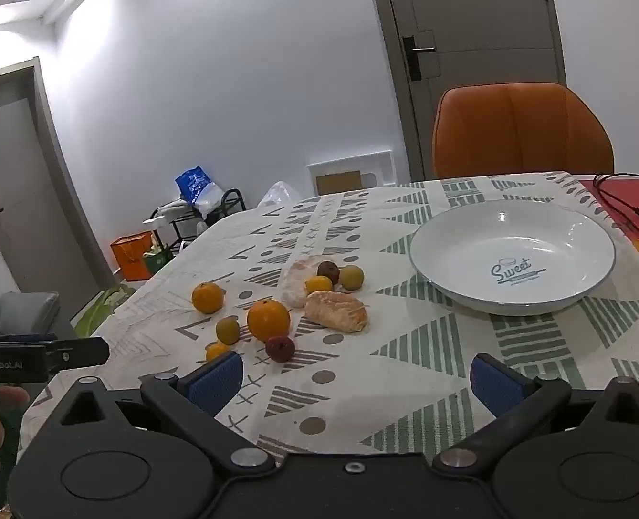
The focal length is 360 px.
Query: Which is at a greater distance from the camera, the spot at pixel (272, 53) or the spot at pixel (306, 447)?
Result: spot at pixel (272, 53)
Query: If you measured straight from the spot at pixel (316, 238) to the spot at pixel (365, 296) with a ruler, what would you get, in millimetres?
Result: 167
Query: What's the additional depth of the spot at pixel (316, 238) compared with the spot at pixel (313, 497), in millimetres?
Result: 456
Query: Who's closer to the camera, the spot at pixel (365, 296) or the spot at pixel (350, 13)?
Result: spot at pixel (365, 296)
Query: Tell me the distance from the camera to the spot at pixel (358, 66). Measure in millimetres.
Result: 1606
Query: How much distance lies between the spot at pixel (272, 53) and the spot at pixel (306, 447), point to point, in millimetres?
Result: 1918
